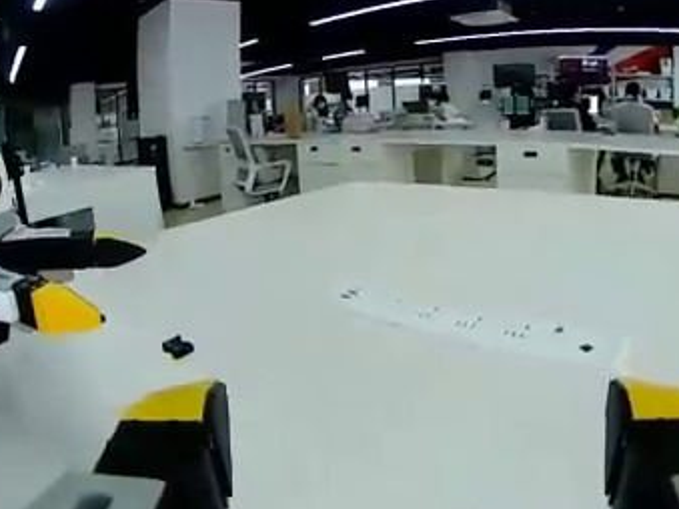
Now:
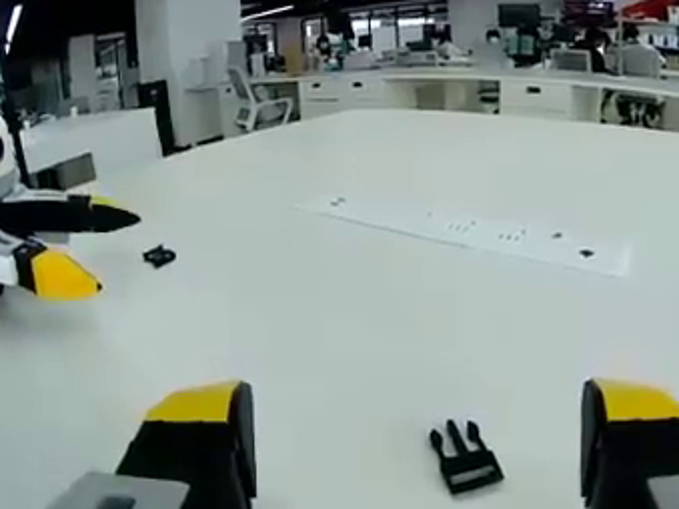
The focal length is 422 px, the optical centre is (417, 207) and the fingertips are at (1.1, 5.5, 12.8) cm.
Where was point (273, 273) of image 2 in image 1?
[289, 372]
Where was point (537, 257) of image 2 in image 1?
[541, 355]
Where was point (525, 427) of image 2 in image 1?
out of view
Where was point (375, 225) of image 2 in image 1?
[386, 320]
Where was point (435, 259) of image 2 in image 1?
[444, 359]
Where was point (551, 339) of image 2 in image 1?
[556, 437]
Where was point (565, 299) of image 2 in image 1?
[569, 395]
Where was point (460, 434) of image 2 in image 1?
out of view
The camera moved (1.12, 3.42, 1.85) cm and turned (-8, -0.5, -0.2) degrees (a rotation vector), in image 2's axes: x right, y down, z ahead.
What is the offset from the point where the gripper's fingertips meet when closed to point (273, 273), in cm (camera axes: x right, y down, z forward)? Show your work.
Match in image 1: (289, 372)
Lens distortion: too large to triangulate
Depth ≈ 28.4 cm
Right of the camera ≈ -10.2 cm
Down from the camera ≈ 4.7 cm
Offset = (right, down, depth) − fingertips = (-10.2, 4.7, 28.4) − (1.1, 5.5, 12.8) = (-11.3, -0.8, 15.6) cm
Between the fingers? no
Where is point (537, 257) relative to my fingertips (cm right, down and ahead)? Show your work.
Match in image 1: (541, 355)
Lens distortion: too large to triangulate
Depth ≈ 30.2 cm
Right of the camera ≈ 8.9 cm
Down from the camera ≈ 3.7 cm
Offset = (right, down, depth) − fingertips = (8.9, 3.7, 30.2) − (1.1, 5.5, 12.8) = (7.8, -1.8, 17.4) cm
Between the fingers? no
